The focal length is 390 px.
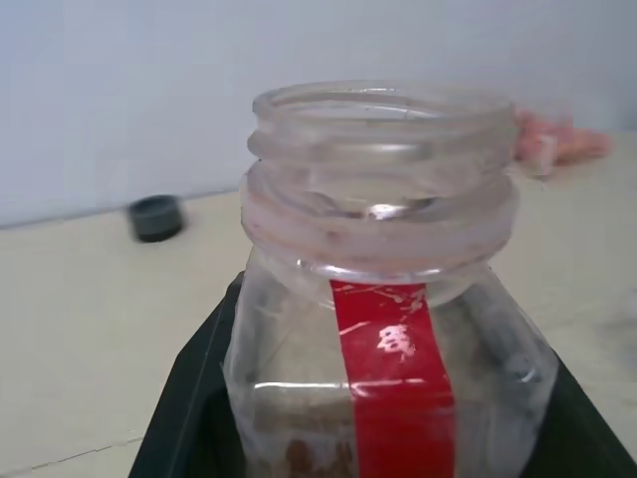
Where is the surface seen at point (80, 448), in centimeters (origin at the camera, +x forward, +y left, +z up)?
(23.6, 14.6, -12.7)

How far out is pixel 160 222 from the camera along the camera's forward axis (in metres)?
0.440

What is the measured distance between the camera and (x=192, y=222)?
457mm

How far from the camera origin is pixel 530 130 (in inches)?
22.01

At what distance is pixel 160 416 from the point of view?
0.060 metres

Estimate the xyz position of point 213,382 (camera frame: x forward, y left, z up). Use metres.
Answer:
(0.061, 0.017, -0.022)

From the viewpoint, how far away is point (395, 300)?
0.213 feet

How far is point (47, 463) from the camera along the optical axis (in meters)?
0.228

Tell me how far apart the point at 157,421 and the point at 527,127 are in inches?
25.11

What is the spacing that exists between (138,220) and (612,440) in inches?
17.98

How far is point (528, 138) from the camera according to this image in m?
0.556

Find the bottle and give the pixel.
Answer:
(382, 329)

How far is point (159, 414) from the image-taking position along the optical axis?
0.061m
